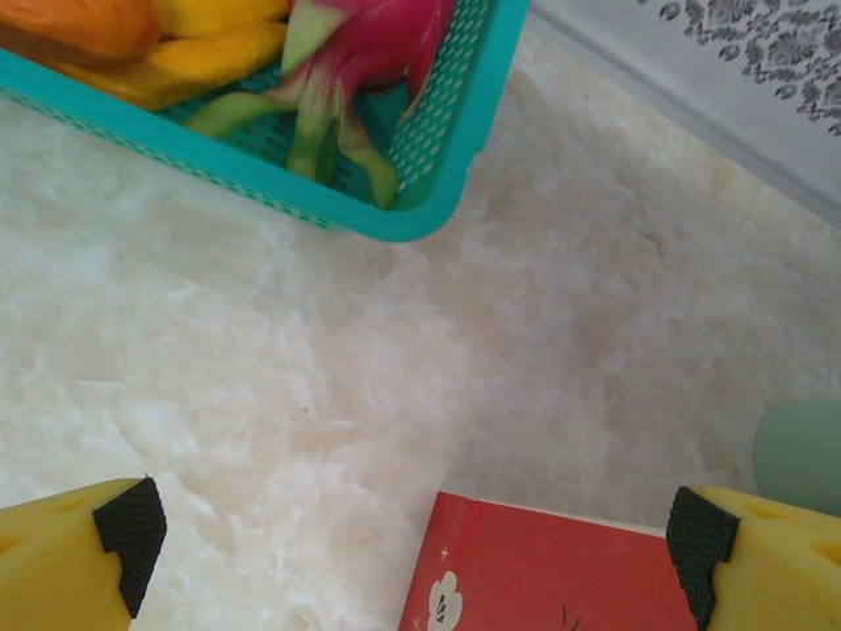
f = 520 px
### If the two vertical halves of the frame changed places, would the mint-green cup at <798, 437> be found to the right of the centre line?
no

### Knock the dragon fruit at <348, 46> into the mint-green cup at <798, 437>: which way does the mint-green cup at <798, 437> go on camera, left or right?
right

